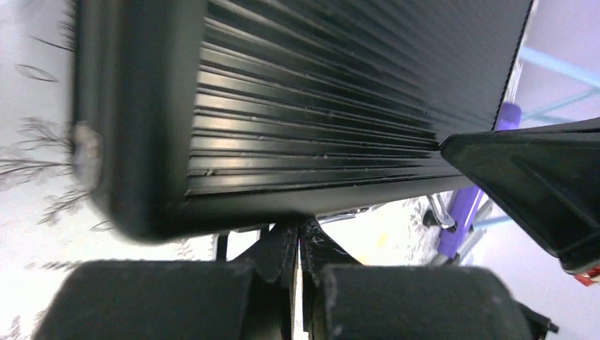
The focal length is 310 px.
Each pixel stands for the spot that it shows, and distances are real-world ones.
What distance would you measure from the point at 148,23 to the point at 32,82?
64 mm

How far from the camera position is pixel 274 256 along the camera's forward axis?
8.4 centimetres

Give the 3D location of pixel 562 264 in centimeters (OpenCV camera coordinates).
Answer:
(13.4, 4.7, 15.4)

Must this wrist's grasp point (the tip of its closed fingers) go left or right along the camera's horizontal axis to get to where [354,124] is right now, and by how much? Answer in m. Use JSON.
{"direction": "right", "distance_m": 0.024}

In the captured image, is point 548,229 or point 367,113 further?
point 548,229

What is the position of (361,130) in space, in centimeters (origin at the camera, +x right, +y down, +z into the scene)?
(2.6, -1.8, 12.9)

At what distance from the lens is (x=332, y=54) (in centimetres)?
10.7

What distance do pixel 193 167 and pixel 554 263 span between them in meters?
0.813

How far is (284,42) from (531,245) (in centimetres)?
78.3

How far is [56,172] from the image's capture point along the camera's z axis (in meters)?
0.107

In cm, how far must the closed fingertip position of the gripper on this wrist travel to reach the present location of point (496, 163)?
11.2

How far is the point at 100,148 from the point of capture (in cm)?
7.1

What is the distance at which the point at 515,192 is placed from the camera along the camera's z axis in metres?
0.165

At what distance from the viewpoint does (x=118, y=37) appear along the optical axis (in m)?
0.063

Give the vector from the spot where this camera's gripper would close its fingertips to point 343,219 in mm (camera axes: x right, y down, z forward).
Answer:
(37, 19, 102)

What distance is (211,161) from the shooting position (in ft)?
0.269

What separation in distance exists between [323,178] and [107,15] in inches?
3.22

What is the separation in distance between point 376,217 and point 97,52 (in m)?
0.263

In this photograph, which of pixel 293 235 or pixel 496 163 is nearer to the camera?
pixel 293 235

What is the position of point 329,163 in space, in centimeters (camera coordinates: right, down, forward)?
(1.1, -0.4, 11.9)

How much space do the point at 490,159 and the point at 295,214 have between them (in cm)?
12.0

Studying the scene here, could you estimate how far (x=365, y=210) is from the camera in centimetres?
27.3

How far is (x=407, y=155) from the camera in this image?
16.2 centimetres

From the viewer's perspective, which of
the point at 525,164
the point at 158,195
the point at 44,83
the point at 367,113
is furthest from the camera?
the point at 525,164

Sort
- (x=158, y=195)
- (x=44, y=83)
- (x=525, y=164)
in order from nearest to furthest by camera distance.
(x=158, y=195), (x=44, y=83), (x=525, y=164)

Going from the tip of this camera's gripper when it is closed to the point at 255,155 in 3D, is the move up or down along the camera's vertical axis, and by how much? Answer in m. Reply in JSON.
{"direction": "up", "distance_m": 0.024}

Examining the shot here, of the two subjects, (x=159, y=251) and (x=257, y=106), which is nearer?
(x=257, y=106)
